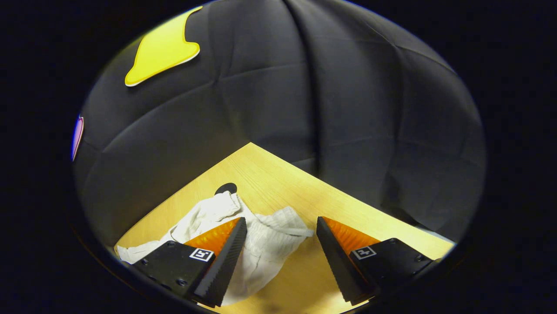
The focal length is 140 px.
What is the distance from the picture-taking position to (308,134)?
0.490 m

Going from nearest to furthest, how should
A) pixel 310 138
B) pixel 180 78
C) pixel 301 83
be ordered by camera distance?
pixel 180 78 → pixel 301 83 → pixel 310 138

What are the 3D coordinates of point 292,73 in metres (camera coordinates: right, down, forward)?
(0.035, -0.275, 0.318)

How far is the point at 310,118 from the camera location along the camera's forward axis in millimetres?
449

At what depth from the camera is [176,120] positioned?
227 mm

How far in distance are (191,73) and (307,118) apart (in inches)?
15.06

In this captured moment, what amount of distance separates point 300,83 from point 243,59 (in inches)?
7.90

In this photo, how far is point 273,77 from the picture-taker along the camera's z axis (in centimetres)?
29.7

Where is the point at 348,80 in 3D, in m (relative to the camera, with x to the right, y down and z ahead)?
(0.207, -0.271, 0.318)

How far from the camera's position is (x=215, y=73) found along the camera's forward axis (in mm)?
203

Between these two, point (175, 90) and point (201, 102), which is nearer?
point (175, 90)

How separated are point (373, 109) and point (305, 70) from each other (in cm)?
25.3

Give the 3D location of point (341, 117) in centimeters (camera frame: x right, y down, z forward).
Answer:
(20.2, -15.7, 40.2)

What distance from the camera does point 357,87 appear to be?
1.053 ft

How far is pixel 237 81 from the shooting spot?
0.822 feet

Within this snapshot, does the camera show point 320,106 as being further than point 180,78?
Yes

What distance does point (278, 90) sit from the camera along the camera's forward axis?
13.25 inches

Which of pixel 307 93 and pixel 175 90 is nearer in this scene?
pixel 175 90

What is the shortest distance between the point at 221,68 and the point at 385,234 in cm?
44.4

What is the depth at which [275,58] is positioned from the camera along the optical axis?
0.258 metres

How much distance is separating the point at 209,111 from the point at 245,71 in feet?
0.422

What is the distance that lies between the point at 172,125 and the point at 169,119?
0.73 inches

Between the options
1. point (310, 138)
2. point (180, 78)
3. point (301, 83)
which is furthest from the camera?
point (310, 138)
